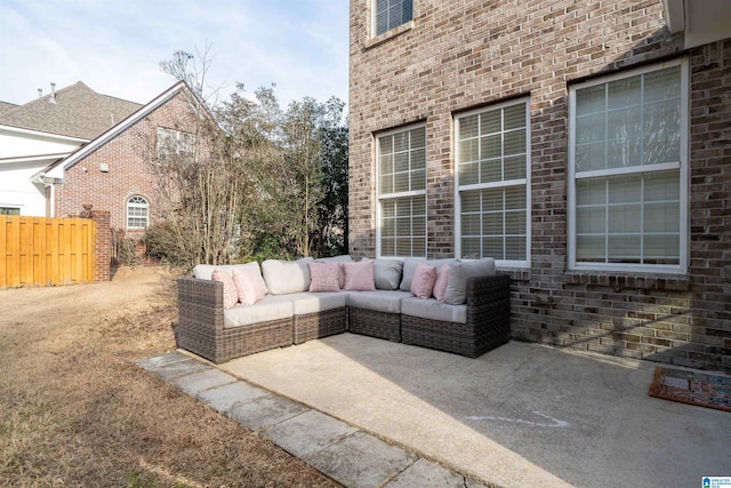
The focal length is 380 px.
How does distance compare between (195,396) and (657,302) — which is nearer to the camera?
(195,396)

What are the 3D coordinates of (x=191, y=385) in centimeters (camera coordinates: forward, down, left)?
(302, 113, 138)

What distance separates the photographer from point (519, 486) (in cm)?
174

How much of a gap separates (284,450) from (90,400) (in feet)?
5.37

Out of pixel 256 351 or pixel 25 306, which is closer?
pixel 256 351

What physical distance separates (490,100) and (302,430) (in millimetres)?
4148

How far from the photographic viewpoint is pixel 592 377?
3.16 meters

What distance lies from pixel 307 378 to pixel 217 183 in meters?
4.03

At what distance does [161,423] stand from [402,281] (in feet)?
10.5

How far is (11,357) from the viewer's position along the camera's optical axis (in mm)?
3697

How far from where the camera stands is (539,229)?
167 inches

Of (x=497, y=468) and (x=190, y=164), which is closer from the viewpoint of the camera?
(x=497, y=468)

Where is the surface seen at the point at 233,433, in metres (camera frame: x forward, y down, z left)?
(2.24, 1.12, 0.78)

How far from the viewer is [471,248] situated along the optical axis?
495cm

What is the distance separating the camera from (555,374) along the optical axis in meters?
3.26

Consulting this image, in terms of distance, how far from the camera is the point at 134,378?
3.13m

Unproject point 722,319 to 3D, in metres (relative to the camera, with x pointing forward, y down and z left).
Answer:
(3.26, 0.65, -3.06)

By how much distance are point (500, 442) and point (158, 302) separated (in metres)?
5.90

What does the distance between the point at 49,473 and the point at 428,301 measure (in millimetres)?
3224

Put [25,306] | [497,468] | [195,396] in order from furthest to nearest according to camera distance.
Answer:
[25,306] > [195,396] > [497,468]

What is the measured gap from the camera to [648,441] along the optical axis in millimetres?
2133

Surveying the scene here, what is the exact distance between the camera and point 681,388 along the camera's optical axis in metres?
2.88

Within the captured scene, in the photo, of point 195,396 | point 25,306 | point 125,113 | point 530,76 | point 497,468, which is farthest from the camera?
point 125,113
